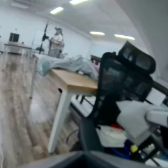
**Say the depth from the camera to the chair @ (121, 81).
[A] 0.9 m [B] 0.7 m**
B

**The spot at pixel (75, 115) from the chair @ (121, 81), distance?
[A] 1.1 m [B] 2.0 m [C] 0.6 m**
A

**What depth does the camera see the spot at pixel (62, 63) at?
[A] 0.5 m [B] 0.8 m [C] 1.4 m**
B

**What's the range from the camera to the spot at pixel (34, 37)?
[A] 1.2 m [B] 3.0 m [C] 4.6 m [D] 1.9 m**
C

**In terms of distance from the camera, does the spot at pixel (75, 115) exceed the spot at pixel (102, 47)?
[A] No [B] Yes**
A

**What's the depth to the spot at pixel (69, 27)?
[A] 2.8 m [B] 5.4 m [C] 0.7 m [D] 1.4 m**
B

